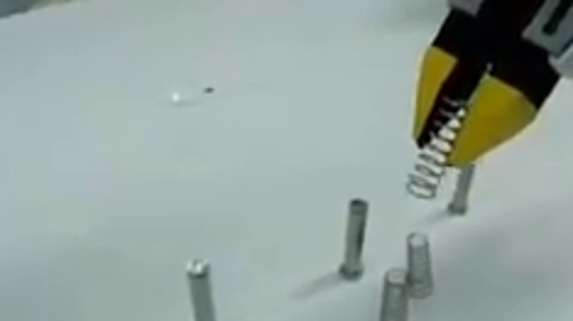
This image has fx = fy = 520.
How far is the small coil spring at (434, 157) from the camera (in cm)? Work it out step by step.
Actual span ≈ 4.9 cm
Endpoints: (418, 197), (456, 104)
Apparent span = √((456 − 418)² + (197 − 104)²) = 100 px
Distance = focal length × actual span / apparent span = 520 × 4.9 / 100 = 25.5 cm
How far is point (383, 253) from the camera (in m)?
0.367
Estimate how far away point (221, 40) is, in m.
0.726
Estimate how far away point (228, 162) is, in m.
0.451
